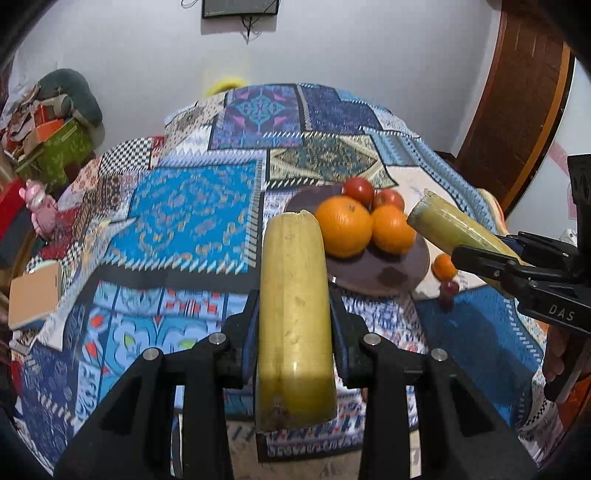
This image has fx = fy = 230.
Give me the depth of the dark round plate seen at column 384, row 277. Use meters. 0.240
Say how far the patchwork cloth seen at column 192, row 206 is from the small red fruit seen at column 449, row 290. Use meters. 0.360
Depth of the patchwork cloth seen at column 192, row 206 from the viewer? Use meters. 0.294
